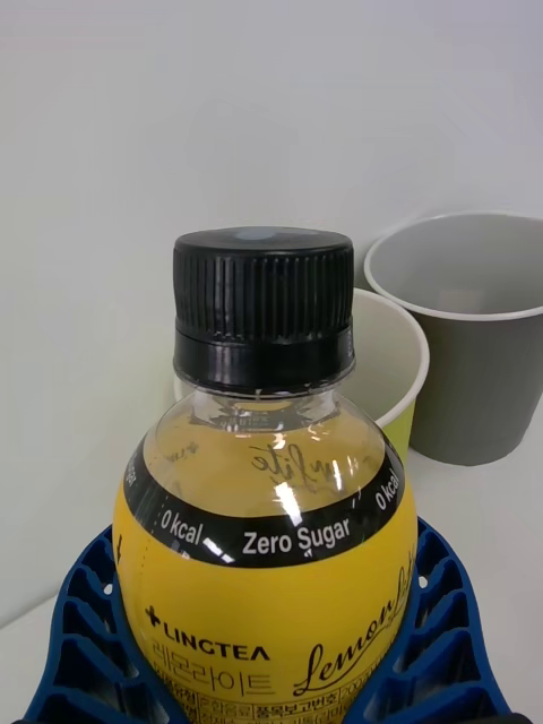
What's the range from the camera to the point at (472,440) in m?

0.485m

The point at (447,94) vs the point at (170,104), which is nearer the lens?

the point at (170,104)

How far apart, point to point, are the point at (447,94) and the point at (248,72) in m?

0.223m

